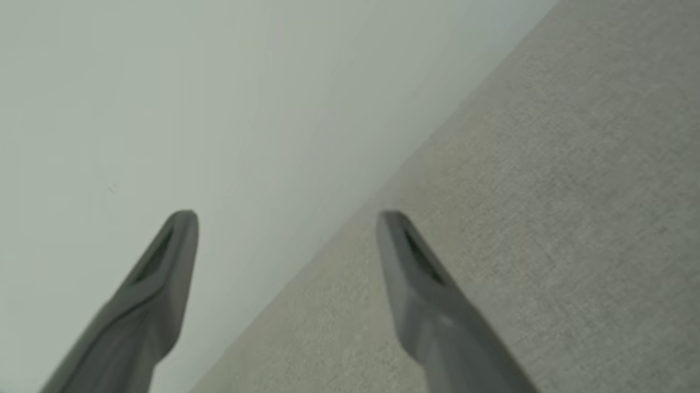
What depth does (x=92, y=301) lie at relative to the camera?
0.74 meters

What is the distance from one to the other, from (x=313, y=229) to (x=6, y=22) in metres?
0.52

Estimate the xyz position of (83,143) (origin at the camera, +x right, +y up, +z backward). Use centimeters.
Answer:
(-39.3, 7.9, -60.8)

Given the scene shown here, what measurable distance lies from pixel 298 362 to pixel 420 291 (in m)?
0.34

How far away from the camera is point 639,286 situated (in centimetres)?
20.9

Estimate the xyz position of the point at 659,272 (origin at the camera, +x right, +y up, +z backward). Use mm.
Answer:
(130, -33, -206)

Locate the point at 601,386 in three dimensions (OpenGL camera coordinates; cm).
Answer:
(10.3, -7.9, -19.7)

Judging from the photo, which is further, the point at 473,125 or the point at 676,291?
the point at 473,125

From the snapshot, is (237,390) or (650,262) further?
(237,390)

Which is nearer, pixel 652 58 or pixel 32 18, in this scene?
pixel 652 58

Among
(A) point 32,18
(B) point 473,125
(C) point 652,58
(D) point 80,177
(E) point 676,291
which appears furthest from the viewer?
(D) point 80,177

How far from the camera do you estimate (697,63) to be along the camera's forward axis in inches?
9.92

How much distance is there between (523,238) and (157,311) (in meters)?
0.24

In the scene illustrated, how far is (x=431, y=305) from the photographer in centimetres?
8.2

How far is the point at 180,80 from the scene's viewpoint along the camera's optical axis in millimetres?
579

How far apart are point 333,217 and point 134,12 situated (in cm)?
39.9

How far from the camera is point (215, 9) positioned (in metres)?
0.54

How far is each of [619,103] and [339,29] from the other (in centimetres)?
37.1

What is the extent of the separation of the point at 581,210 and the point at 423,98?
0.39 meters

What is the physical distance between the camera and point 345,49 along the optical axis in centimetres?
58.0

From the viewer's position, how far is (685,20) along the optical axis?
27.6cm

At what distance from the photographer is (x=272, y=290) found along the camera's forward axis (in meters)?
0.75

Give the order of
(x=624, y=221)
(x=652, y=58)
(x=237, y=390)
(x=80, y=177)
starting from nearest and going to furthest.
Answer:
1. (x=624, y=221)
2. (x=652, y=58)
3. (x=237, y=390)
4. (x=80, y=177)
